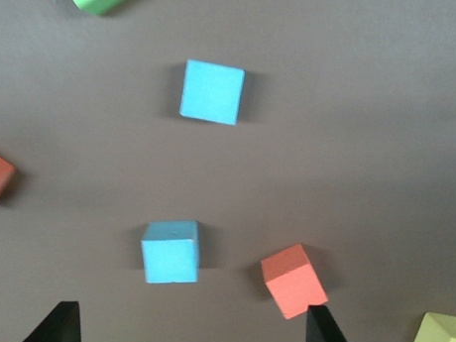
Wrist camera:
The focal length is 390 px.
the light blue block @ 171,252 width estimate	0.07 meters
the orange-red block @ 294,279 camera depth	0.48 meters
